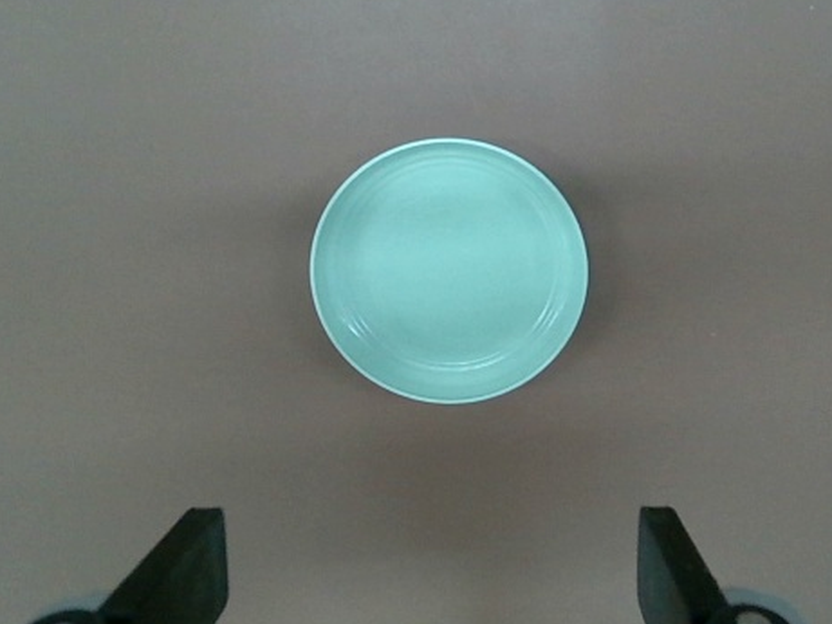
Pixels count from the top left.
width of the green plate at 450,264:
20 cm
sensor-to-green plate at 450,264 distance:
52 cm
